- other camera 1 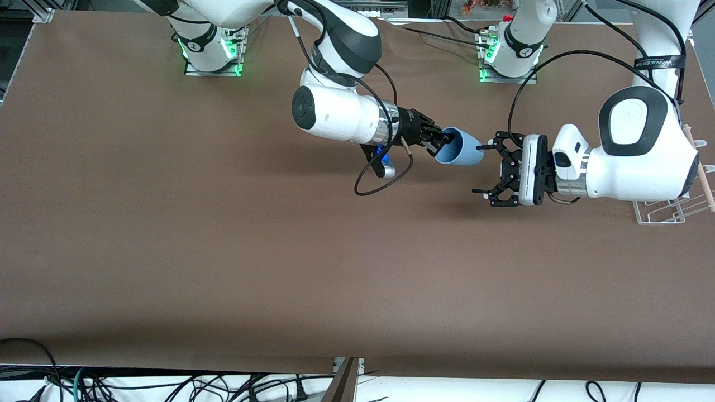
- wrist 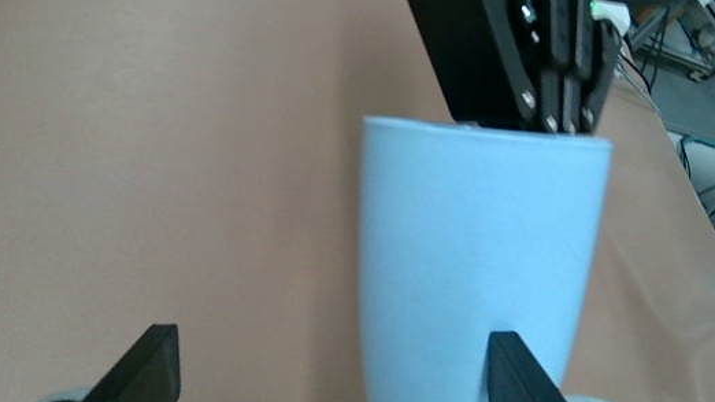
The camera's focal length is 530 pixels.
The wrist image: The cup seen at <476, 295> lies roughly 4.7 centimeters from the fingertips.
